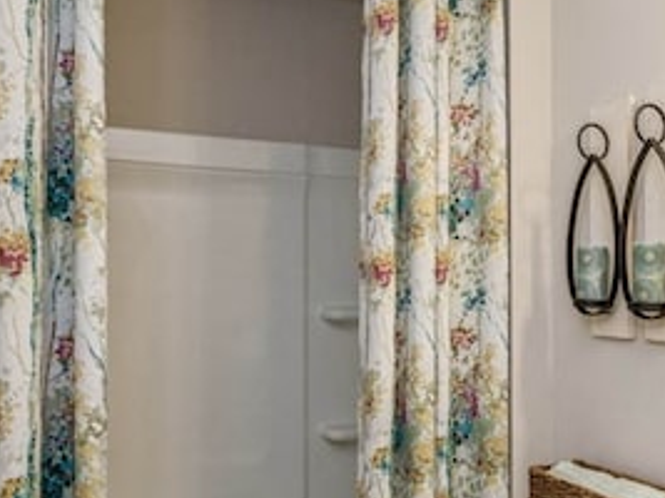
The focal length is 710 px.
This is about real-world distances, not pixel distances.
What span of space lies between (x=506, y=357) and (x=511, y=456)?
11.3 inches

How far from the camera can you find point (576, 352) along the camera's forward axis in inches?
75.2

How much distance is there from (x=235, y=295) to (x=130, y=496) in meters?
0.78

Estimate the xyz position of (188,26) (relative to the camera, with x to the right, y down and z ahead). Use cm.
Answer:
(-52, -85, 293)

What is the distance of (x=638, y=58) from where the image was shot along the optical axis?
171cm

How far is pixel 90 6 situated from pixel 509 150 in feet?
3.62

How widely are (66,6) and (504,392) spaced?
1.44 meters

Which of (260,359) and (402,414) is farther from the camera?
(260,359)

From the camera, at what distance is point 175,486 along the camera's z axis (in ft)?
8.51

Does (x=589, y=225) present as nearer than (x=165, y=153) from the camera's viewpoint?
Yes

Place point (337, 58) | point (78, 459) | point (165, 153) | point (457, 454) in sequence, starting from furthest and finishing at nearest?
point (337, 58), point (165, 153), point (457, 454), point (78, 459)

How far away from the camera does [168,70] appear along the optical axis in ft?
9.52

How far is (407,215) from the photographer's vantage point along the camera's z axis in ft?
6.22

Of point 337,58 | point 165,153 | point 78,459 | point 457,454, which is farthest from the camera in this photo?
point 337,58

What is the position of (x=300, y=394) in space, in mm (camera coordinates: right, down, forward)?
(-105, 564, 2743)

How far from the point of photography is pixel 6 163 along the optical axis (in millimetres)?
1611

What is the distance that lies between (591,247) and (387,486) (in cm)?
82

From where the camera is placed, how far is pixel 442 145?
1900mm

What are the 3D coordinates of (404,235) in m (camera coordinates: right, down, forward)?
(0.21, -0.03, 1.91)

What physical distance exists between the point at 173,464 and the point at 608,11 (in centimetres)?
205

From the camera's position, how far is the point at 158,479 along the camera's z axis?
258 cm

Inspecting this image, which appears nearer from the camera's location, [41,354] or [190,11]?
[41,354]

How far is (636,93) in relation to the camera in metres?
1.70
